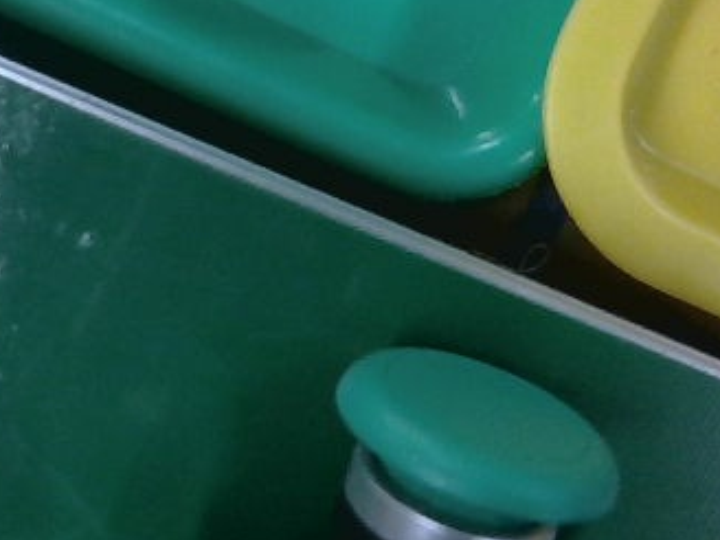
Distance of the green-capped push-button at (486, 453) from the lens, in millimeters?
Around 133 millimeters.

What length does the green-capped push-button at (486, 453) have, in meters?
Maybe 0.040 meters.

